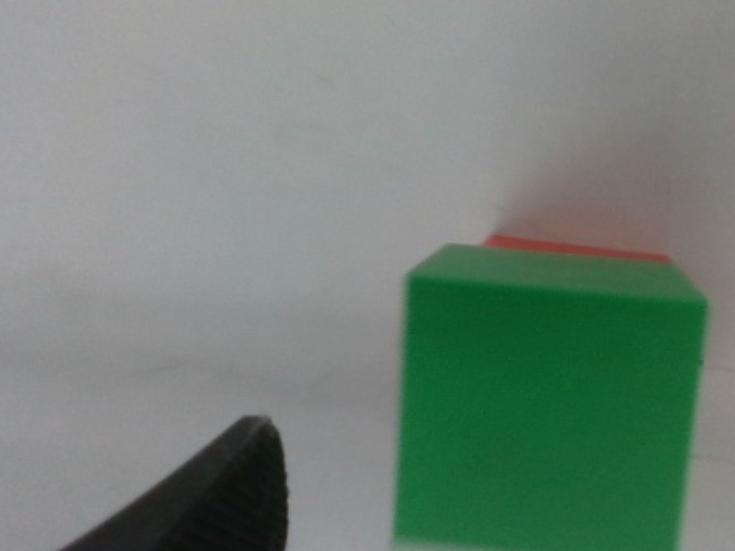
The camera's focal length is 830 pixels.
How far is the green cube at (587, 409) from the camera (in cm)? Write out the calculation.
Real span ≈ 5.1 cm
Endpoints: (404, 394), (691, 419)
Span in the image = √((691 - 404)² + (419 - 394)²) = 288 px
Depth = focal length · real span / span in the image = 830 · 5.1 / 288 = 14.7 cm
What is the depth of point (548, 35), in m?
0.23
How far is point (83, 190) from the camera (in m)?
0.25
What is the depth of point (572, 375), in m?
0.14
